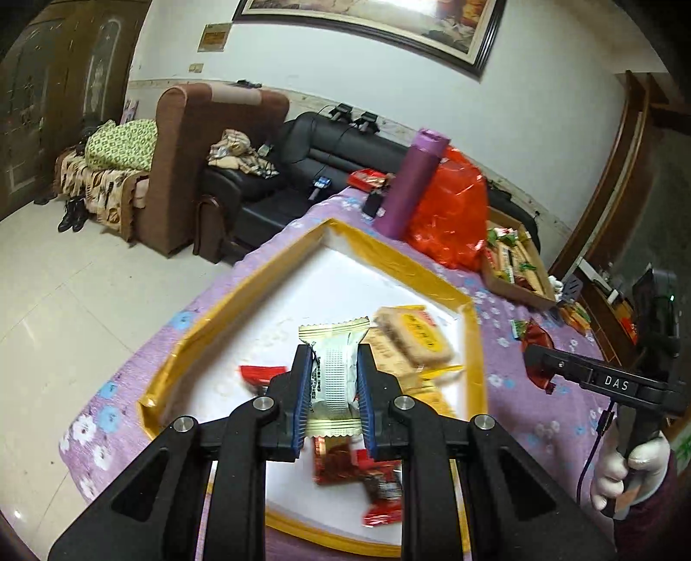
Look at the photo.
camera-to-point column 148, row 116 distance - 185.5 cm
3D distance between point column 514, row 395 and point column 375, row 274 - 25.9 cm
point column 344, row 399 observed depth - 10.0 cm
depth at point column 507, row 283 - 43.4 cm
point column 309, row 370 depth - 10.1 cm
depth at point column 514, row 395 - 27.0 cm
estimated depth of point column 375, row 274 - 35.8 cm
point column 366, row 92 depth - 143.5 cm
